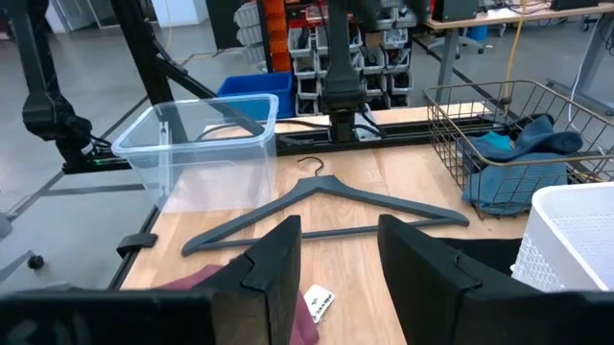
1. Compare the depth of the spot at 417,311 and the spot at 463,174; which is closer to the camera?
The spot at 417,311.
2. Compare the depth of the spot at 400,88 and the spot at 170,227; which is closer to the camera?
The spot at 170,227.
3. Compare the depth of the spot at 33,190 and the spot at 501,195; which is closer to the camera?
The spot at 501,195.
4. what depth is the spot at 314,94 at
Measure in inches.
92.7 inches.
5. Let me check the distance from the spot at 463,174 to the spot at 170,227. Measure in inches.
21.4 inches.
